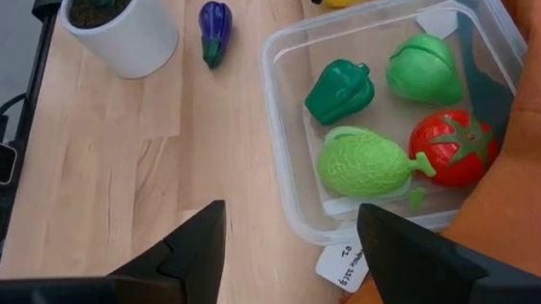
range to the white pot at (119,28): 29.6 centimeters.
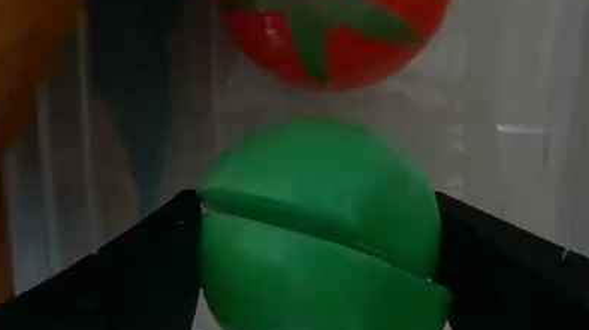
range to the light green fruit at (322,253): 8.0 centimeters.
